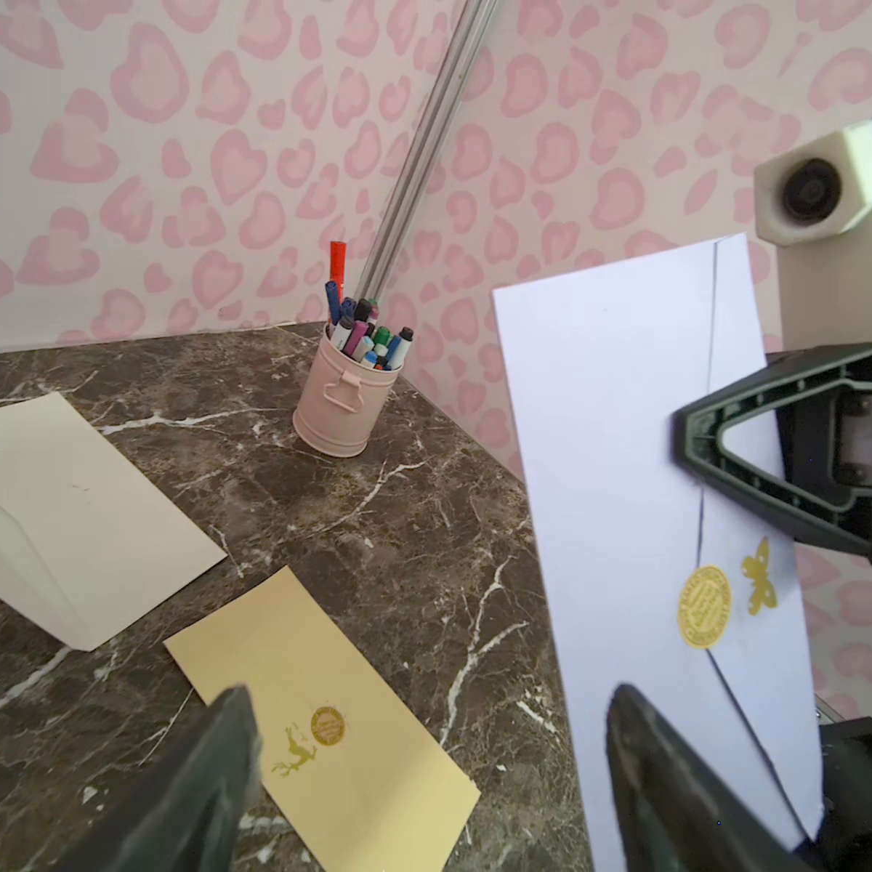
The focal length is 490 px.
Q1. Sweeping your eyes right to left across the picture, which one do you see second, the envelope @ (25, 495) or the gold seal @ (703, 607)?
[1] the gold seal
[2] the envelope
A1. 2

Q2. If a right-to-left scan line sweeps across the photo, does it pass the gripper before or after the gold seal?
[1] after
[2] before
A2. 1

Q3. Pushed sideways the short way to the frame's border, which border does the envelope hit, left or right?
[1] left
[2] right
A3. 1

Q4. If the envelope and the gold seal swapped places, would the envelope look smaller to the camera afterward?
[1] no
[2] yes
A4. 1

